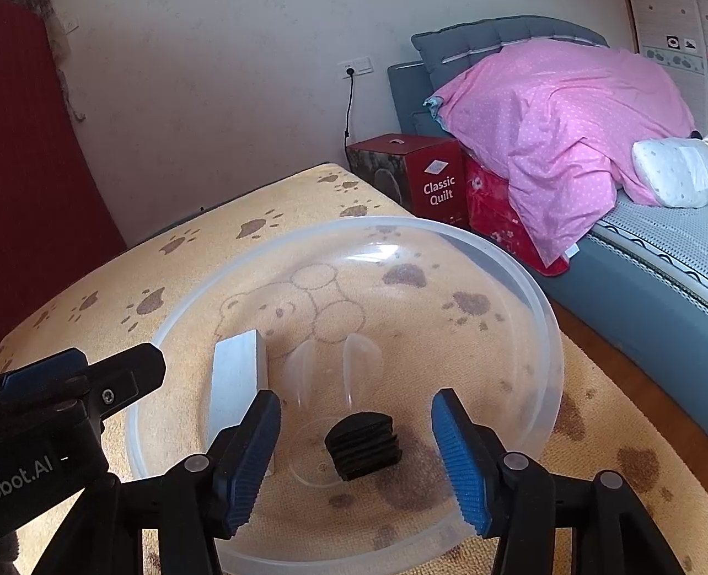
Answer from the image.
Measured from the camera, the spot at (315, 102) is 147.1 centimetres away.
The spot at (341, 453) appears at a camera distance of 12.1 centimetres.
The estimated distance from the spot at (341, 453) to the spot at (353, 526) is 3.2 centimetres.
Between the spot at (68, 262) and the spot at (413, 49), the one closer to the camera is the spot at (68, 262).
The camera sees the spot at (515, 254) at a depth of 118.0 centimetres.
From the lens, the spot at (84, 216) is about 106.0 centimetres away.
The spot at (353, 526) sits 11.1 centimetres from the camera.
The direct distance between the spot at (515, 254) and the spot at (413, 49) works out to 121.2 centimetres.
